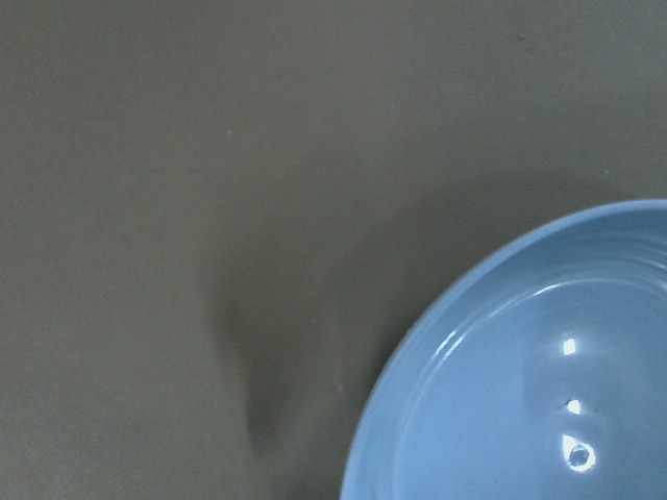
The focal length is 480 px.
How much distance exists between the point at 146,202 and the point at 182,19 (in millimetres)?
54

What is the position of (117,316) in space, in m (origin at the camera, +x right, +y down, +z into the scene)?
(-0.066, 0.019, 0.149)

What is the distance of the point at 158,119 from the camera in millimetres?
143

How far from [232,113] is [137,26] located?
0.035 meters

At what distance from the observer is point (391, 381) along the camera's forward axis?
0.157 metres

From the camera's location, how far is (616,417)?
0.574 ft

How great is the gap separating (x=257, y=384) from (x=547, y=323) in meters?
0.101

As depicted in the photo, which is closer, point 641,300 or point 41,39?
point 41,39

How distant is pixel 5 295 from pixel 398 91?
13.4 cm

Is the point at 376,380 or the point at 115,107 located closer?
the point at 115,107

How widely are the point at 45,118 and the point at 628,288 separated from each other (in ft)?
0.637

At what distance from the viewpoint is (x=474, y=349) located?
16.3 centimetres

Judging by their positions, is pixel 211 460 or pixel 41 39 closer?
pixel 41 39

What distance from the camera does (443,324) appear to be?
0.158 m

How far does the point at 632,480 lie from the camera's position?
17.7 cm

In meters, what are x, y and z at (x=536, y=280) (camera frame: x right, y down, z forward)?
(0.068, 0.009, 0.163)

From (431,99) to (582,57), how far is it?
0.186ft

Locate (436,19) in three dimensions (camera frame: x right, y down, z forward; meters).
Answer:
(0.033, -0.075, 0.156)

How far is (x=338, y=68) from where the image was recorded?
151 mm

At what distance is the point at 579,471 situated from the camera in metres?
0.176

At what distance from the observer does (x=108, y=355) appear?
5.89 inches
